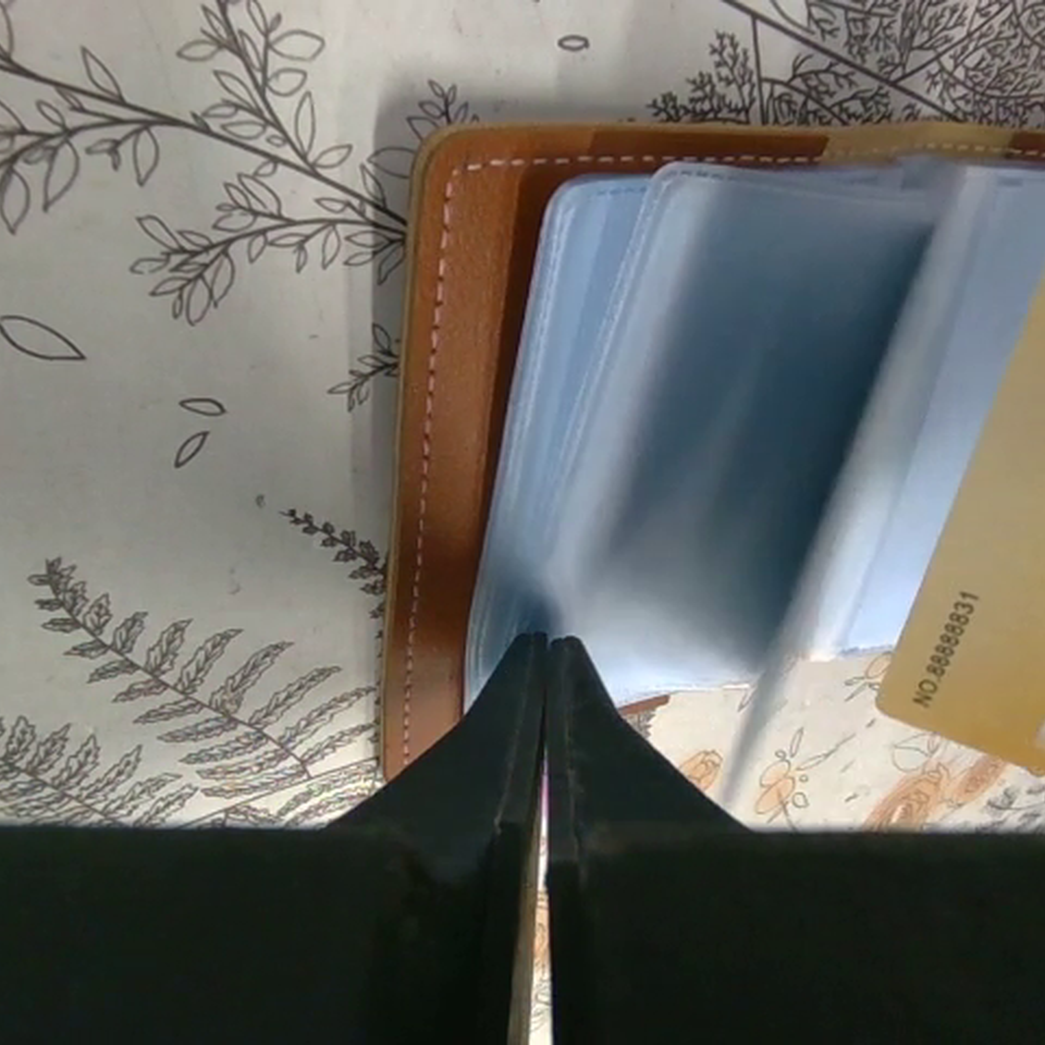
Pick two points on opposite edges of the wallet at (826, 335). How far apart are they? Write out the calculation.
Physical size: about 8.7 cm
Opposite edges: (826, 129), (826, 654)
Apparent size = 654 - 129 = 525 px
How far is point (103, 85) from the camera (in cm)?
8.5
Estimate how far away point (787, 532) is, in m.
0.155
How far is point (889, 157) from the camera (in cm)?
13.6
